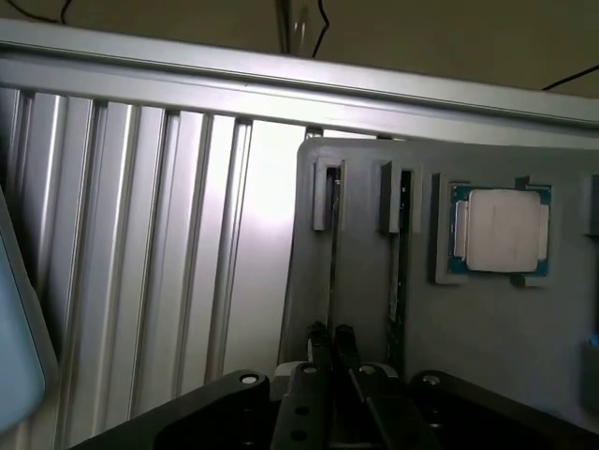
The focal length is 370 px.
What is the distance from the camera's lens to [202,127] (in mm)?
202

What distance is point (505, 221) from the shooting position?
0.190m

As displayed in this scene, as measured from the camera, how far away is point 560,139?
0.689ft

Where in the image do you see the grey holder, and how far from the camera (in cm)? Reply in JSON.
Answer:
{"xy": [487, 356], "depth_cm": 20.4}

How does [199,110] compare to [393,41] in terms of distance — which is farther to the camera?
[393,41]

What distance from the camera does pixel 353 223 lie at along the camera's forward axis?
20.0cm

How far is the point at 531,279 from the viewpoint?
19.4 centimetres

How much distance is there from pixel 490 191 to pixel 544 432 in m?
0.138

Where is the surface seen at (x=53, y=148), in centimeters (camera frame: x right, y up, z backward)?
(-13.3, 4.4, -19.8)

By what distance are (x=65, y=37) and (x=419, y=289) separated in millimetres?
234

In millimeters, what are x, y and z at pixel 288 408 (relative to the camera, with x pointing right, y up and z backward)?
(-2, -42, -86)

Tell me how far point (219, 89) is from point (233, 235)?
81 mm

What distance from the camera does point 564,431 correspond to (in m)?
0.076

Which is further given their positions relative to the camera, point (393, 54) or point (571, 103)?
point (393, 54)

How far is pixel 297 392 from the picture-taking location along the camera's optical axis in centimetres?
9.4

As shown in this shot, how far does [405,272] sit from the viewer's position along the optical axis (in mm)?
194

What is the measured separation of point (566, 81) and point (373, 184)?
115.5 centimetres
